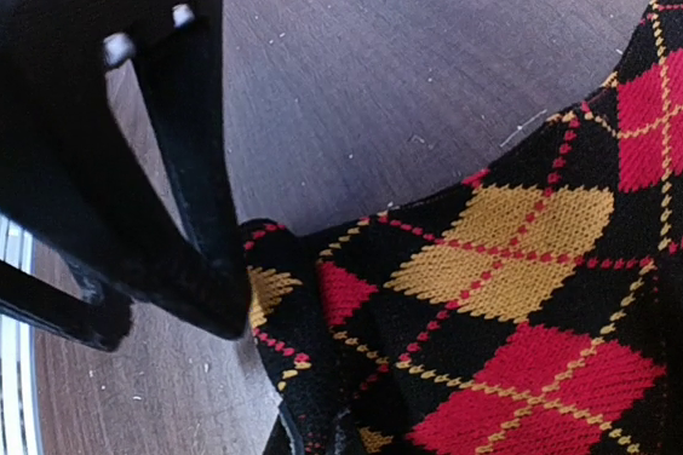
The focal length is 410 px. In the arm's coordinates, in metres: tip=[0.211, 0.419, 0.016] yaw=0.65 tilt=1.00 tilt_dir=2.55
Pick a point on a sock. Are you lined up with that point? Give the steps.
Sock: pixel (498, 266)
Going straight down, the gripper lands at: (328, 421)
Error right in the picture: about 0.048 m
Error up in the picture: about 0.031 m
Picture right, in the arm's axes = (cos(yaw), sin(yaw)) = (cos(0.65), sin(0.65)) = (0.796, 0.605)
Picture up, in the arm's axes = (-sin(yaw), cos(yaw)) = (-0.605, 0.796)
Move = error right * picture right + error up * picture up = 0.048 * (0.796, 0.605) + 0.031 * (-0.605, 0.796) = (0.019, 0.054) m
Goal = tip + move = (0.211, 0.419) + (0.019, 0.054) = (0.230, 0.473) m
Distance to move = sqrt(0.019^2 + 0.054^2) = 0.057 m
Lined up (within 0.02 m)? 0.057 >= 0.02, so no
